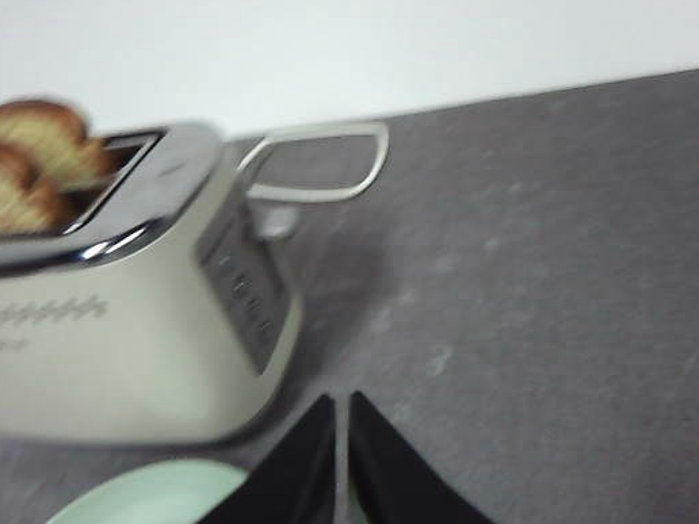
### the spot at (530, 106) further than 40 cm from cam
Yes

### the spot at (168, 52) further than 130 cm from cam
No

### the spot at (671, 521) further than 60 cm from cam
No

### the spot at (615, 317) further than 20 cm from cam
Yes

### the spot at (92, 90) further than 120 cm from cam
No

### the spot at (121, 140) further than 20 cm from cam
Yes

